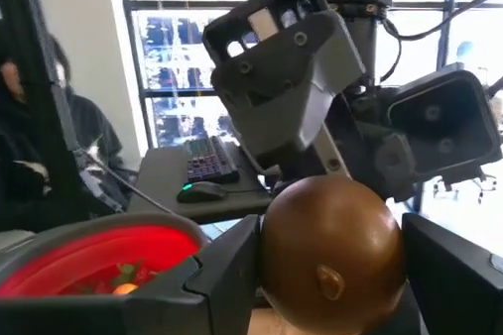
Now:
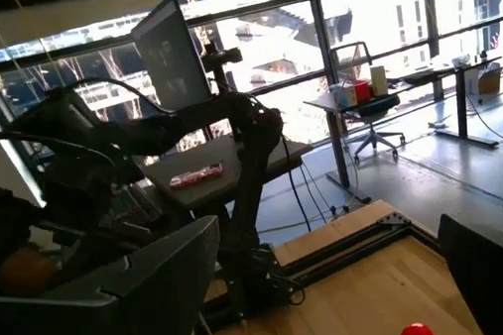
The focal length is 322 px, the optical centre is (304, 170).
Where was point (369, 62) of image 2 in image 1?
hidden
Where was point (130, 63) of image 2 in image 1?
hidden
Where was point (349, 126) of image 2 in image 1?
hidden
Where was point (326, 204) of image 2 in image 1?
hidden
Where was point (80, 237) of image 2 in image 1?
moved
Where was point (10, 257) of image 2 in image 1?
moved
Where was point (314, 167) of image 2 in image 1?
hidden
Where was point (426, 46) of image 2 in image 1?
out of view
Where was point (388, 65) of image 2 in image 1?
out of view
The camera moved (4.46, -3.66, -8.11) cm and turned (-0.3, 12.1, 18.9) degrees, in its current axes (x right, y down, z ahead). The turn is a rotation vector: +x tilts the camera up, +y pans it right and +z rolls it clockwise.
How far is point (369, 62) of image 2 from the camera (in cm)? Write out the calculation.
Match in image 1: hidden, so can't triangulate
Estimated depth ≈ 359.5 cm
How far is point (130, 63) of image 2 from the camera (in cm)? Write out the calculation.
Match in image 1: hidden, so can't triangulate
Estimated depth ≈ 303.5 cm
